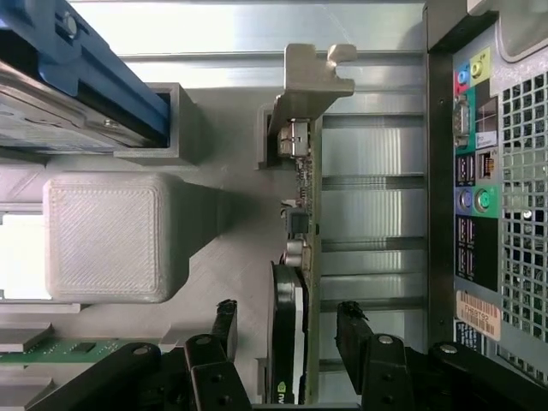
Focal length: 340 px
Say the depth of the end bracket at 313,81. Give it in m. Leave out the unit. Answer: 0.088
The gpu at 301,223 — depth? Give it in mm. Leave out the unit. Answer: 136
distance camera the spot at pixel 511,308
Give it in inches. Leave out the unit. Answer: 6.1
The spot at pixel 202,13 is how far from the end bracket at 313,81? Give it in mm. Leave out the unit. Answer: 161
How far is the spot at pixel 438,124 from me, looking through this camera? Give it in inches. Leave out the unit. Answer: 7.7
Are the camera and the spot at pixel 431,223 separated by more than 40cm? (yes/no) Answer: no
